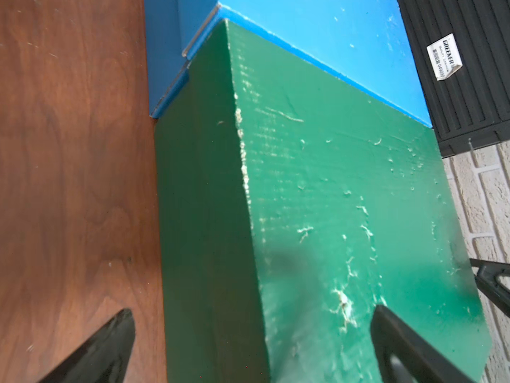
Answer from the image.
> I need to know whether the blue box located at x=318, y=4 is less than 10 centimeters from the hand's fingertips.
No.
